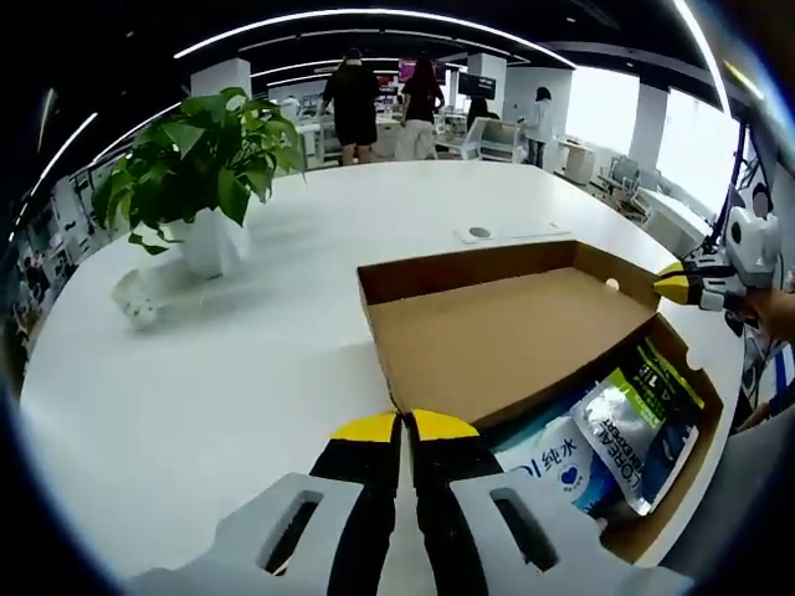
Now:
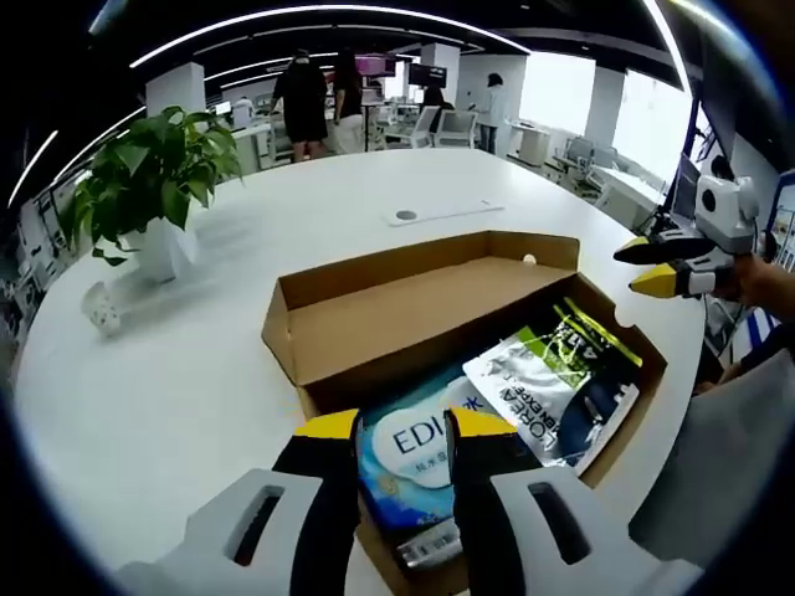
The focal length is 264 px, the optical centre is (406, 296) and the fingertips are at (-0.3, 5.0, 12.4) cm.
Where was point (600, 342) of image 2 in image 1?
[673, 383]
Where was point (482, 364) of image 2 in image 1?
[584, 407]
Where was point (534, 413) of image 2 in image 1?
[626, 455]
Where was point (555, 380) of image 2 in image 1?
[640, 422]
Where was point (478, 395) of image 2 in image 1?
[578, 438]
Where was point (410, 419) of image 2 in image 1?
[513, 461]
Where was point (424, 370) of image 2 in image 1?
[525, 413]
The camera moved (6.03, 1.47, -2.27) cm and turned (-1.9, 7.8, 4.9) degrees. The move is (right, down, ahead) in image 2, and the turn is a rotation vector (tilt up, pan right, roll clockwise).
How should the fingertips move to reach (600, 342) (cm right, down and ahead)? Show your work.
In image 1: (673, 383)
Lens distortion: too large to triangulate
Depth ≈ 20.6 cm
Right of the camera ≈ 19.3 cm
Down from the camera ≈ 4.6 cm
From the fingertips = (right, down, depth) − fingertips = (19.3, 4.6, 20.6) − (-0.3, 5.0, 12.4) = (19.6, -0.4, 8.2) cm
Between the fingers? no
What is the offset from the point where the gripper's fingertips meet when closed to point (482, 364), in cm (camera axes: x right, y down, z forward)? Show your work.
In image 1: (584, 407)
Lens distortion: too large to triangulate
Depth ≈ 19.4 cm
Right of the camera ≈ 5.9 cm
Down from the camera ≈ 5.3 cm
From the fingertips = (right, down, depth) − fingertips = (5.9, 5.3, 19.4) − (-0.3, 5.0, 12.4) = (6.2, 0.3, 7.0) cm
Between the fingers? no
